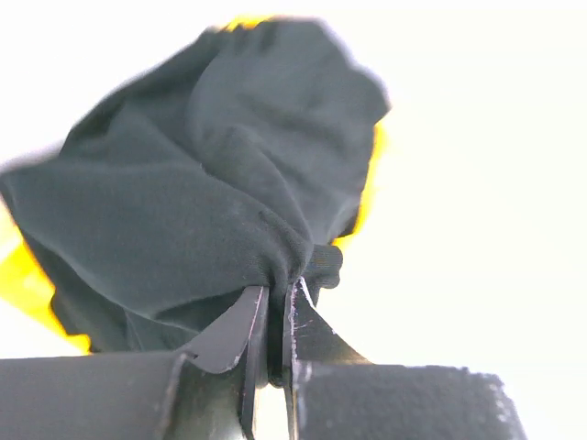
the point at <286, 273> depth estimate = 5 inches
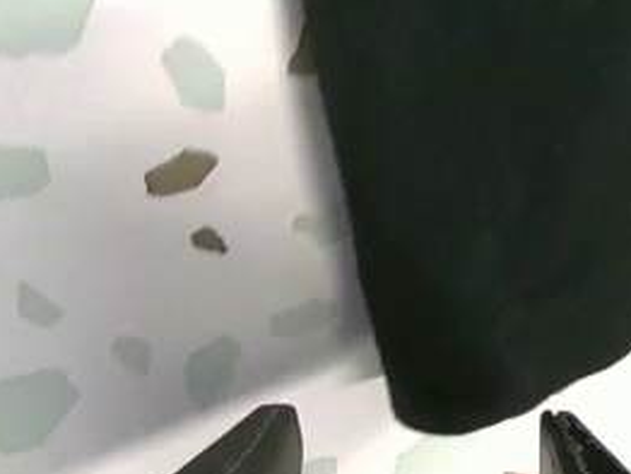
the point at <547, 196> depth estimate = 6 inches
